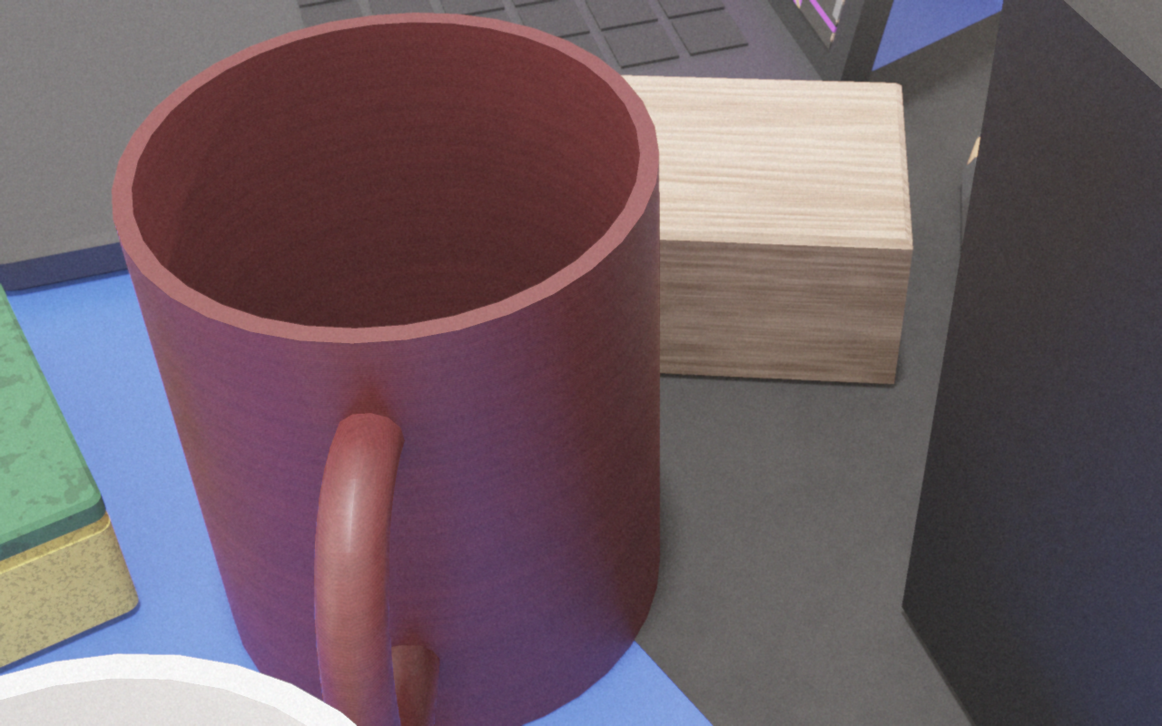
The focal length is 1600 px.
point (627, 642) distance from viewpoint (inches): 11.7
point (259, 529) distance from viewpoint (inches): 10.0
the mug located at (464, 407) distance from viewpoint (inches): 9.0
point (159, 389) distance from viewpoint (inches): 13.9
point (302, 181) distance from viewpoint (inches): 11.5
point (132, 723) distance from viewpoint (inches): 6.7
